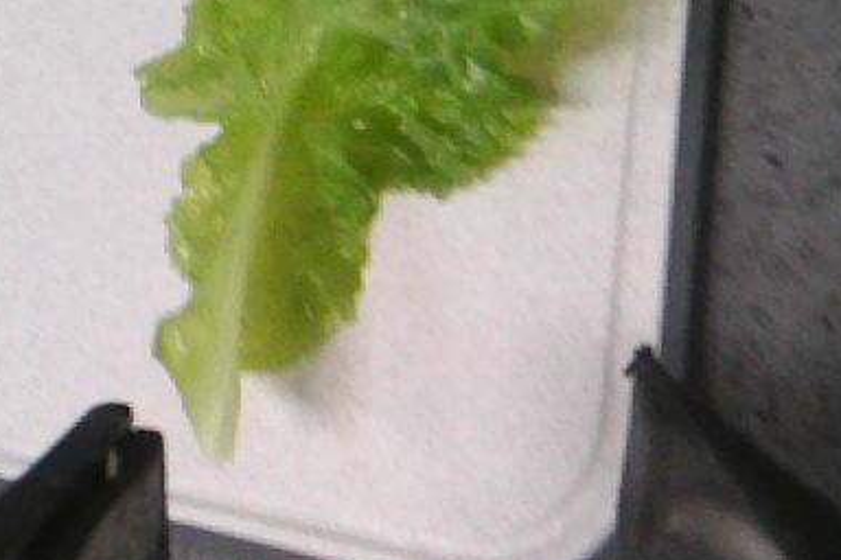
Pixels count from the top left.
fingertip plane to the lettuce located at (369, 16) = 140 millimeters
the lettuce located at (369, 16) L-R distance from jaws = 3 millimeters left
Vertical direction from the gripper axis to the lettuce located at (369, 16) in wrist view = up
